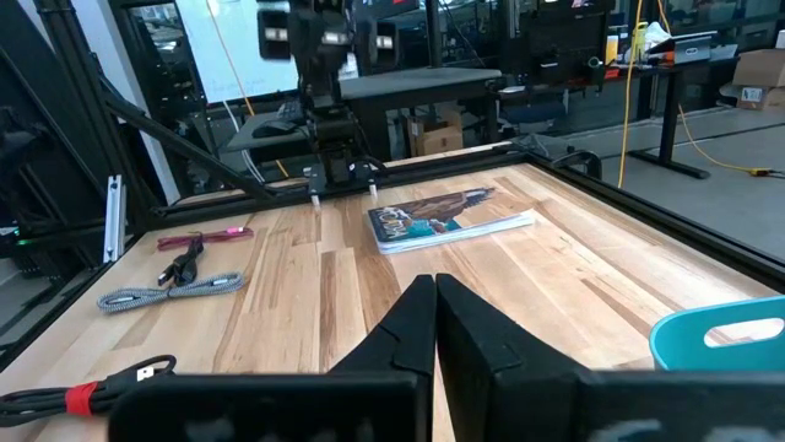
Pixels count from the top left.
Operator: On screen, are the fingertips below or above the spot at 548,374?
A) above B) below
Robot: A
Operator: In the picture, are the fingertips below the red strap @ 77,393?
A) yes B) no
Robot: B
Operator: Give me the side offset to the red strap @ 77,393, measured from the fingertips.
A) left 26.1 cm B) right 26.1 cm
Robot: A
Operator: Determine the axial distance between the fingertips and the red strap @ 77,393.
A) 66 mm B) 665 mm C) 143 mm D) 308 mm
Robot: C
